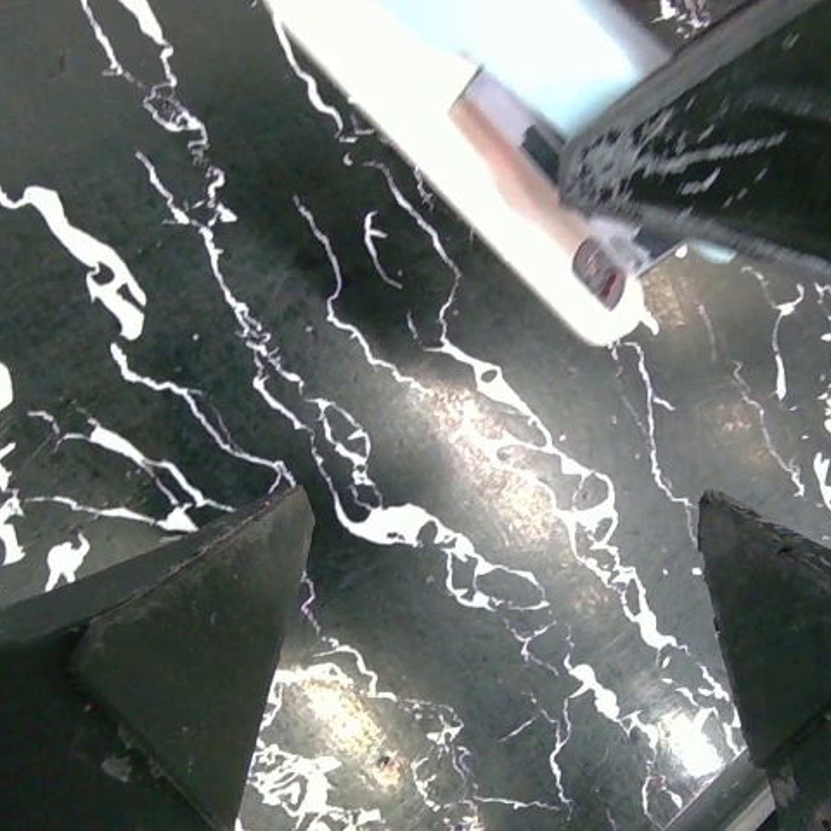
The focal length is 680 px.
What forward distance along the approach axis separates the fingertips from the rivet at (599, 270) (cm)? Approximately 3.6 centimeters.
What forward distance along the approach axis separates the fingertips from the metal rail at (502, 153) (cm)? Approximately 4.7 centimeters.
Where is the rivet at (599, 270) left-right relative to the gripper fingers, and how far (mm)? Right by 21 millimeters.
